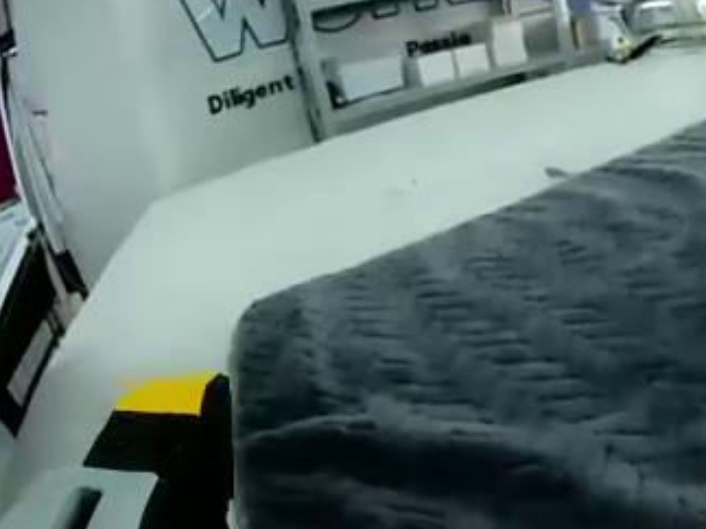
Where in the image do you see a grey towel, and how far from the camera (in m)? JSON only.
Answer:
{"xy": [595, 333], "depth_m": 0.221}

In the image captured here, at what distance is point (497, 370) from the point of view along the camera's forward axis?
227 millimetres

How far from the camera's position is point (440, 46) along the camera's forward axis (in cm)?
275.6

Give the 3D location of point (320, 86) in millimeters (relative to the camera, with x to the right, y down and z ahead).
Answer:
(-181, -809, 2052)

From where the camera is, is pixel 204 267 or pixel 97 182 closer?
pixel 204 267

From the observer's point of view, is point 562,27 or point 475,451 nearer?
point 475,451

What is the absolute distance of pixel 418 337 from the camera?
278mm

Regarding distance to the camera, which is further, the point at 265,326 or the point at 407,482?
the point at 265,326

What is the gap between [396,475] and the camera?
18.9 centimetres

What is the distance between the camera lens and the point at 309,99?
2.608m

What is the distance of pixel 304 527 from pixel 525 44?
3127 mm

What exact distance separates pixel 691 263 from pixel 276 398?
0.876 ft

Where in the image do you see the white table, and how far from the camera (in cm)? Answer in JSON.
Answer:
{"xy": [289, 224], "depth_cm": 58.8}

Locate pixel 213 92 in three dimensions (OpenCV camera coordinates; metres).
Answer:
(-0.868, -0.934, 2.508)

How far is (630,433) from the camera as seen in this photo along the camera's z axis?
0.158 metres

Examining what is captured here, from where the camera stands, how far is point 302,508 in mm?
190

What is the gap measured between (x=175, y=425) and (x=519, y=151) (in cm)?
57.9

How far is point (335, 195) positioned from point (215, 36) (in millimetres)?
2274

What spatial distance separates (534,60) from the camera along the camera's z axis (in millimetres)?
2399
